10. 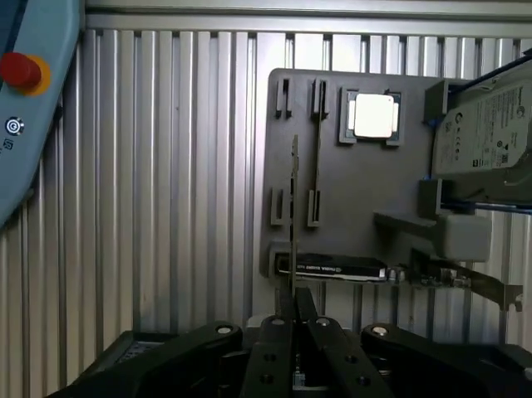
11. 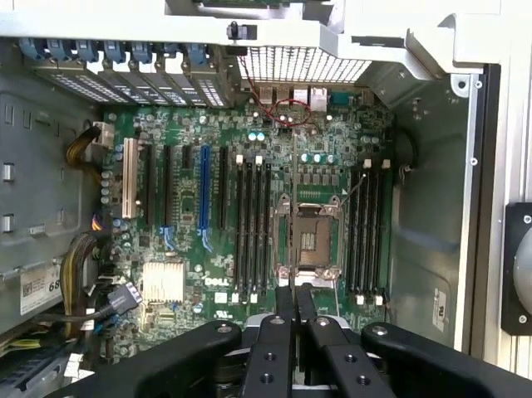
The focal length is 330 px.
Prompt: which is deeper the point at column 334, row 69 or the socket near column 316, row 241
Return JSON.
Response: {"result": "socket near column 316, row 241"}

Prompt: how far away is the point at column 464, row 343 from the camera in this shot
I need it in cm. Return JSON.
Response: {"result_cm": 21.8}

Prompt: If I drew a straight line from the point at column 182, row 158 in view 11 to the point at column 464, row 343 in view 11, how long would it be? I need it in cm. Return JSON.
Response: {"result_cm": 30.0}

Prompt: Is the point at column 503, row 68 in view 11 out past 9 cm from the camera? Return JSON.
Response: {"result": true}

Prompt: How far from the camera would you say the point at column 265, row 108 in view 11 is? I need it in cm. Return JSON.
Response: {"result_cm": 35.2}

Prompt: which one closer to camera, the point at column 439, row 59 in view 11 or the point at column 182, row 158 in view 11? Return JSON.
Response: {"result": "point at column 439, row 59 in view 11"}

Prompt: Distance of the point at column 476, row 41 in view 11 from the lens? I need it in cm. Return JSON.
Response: {"result_cm": 20.5}

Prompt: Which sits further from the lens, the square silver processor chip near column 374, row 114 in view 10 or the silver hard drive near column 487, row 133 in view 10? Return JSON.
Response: {"result": "square silver processor chip"}

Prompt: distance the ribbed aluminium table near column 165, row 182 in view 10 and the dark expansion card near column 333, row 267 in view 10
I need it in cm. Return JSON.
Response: {"result_cm": 18.9}

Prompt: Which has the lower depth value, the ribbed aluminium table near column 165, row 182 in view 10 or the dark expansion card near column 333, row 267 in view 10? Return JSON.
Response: {"result": "dark expansion card"}

